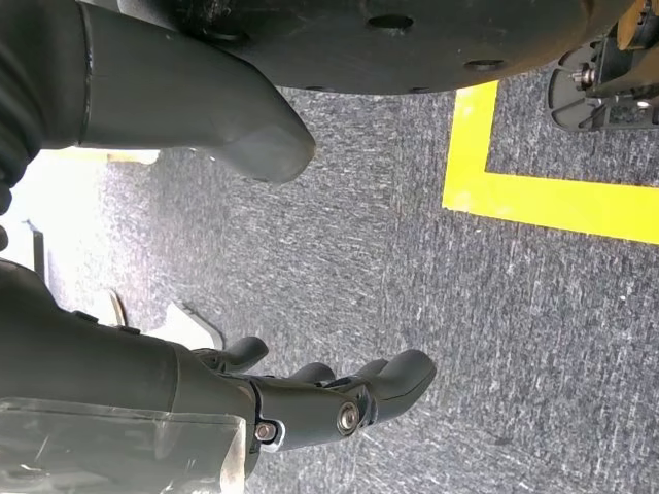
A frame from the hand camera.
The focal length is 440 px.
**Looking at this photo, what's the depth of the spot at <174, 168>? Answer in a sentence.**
The range from the camera to the spot at <174, 168> is 100.7cm.

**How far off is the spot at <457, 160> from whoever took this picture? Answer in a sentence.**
The spot at <457, 160> has a depth from the camera of 55.8cm.

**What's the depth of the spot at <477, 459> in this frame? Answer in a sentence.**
The estimated depth of the spot at <477, 459> from the camera is 57.2cm.

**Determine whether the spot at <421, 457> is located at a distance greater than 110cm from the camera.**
nope

